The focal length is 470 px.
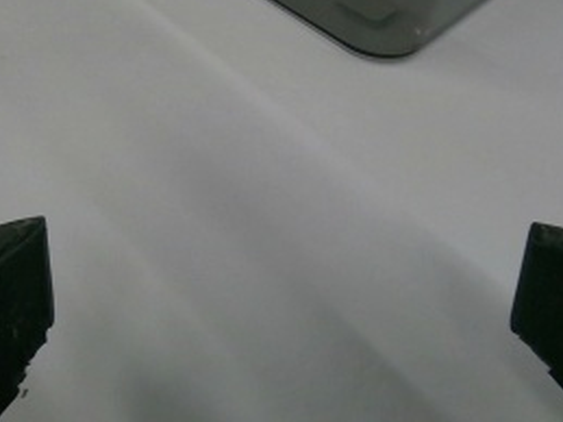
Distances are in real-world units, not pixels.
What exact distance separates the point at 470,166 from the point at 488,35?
0.075m

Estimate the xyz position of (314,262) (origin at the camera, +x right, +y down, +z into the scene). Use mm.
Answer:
(9, 14, 137)

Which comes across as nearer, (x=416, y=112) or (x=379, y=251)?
(x=379, y=251)

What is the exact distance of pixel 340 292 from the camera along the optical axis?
13.3cm

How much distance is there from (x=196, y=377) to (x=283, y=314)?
2.8 centimetres

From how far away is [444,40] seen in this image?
0.655 ft

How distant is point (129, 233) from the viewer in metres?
0.134

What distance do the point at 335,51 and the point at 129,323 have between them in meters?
0.130

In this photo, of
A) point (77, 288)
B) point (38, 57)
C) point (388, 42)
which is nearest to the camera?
point (77, 288)

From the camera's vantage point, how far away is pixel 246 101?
0.553ft

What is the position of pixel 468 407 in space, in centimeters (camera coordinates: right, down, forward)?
(4.5, 4.8, 12.1)

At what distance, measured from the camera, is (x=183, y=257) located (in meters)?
0.132

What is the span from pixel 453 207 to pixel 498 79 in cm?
6.9

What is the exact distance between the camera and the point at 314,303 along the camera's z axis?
130mm

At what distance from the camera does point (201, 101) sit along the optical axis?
0.545 ft

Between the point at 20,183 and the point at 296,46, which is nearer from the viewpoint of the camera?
the point at 20,183

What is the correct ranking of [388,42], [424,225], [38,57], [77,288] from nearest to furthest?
1. [77,288]
2. [424,225]
3. [38,57]
4. [388,42]

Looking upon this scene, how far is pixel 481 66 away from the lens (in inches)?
7.59

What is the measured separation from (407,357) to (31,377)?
3.68 inches

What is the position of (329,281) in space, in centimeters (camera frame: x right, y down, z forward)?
(1.3, 2.0, 13.4)

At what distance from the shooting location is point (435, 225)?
5.86 inches

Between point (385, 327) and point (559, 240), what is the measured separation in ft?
0.204

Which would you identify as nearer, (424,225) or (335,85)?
(424,225)
